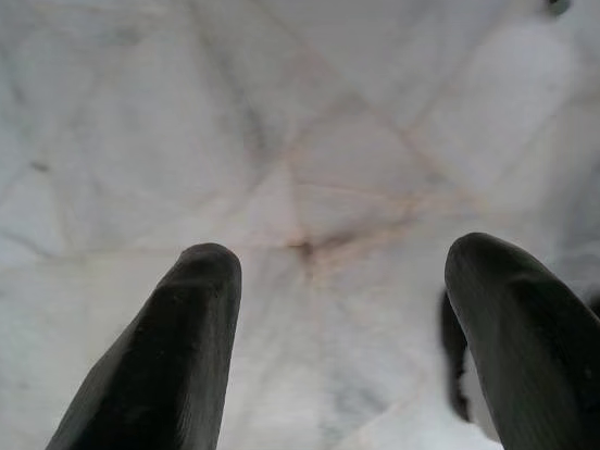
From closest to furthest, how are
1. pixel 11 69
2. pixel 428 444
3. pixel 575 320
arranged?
pixel 575 320 → pixel 428 444 → pixel 11 69

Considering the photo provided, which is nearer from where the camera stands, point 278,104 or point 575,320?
point 575,320

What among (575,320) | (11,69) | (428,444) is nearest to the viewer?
(575,320)

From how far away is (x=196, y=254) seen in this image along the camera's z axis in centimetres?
9.0

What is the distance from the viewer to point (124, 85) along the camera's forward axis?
811 millimetres

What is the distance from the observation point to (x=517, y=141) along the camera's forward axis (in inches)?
24.58

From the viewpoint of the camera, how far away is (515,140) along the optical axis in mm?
624

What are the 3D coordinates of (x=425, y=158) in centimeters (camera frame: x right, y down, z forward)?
(18.4, -9.7, 64.0)

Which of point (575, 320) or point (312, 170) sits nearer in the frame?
point (575, 320)

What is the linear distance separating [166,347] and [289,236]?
59.8 cm

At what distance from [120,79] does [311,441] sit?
70.1 cm

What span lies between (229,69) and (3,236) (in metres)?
0.511

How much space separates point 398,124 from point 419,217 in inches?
5.59

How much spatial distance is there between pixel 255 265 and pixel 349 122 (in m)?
0.256

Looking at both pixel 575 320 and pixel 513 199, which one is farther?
pixel 513 199

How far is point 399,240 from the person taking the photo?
2.092 feet

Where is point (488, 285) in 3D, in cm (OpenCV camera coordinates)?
(3.5, 1.1, 8.0)

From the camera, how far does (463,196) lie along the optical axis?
629 millimetres

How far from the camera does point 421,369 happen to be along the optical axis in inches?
24.51

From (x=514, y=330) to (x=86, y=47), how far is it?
970mm

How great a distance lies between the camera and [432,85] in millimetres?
648

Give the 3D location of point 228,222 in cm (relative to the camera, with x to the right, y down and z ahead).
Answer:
(-10.7, -0.3, 67.3)

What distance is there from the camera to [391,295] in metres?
0.635
